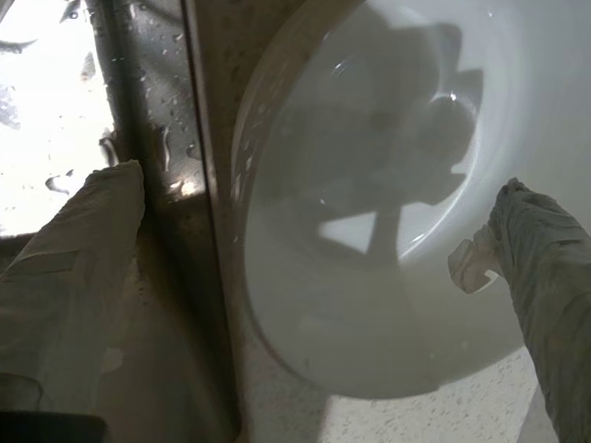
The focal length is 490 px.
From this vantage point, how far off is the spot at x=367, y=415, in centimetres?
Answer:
roughly 22.4 cm
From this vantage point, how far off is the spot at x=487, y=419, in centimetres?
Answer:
roughly 26.8 cm
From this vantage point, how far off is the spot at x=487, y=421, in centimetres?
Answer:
roughly 26.8 cm
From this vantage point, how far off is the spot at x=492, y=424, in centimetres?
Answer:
roughly 27.2 cm
